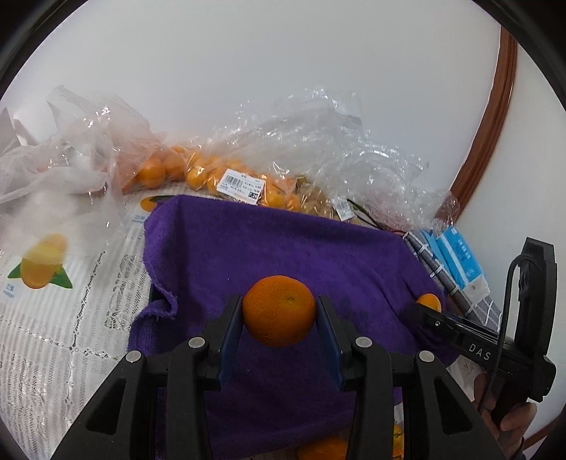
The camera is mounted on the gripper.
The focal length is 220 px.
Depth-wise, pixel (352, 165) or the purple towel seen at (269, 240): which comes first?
The purple towel seen at (269, 240).

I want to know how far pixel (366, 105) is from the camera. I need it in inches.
13.0 in.

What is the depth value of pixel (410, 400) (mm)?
53 mm.

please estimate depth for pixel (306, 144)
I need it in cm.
33.2 cm.

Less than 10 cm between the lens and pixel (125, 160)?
No.

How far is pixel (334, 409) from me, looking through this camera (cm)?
12.2 cm.

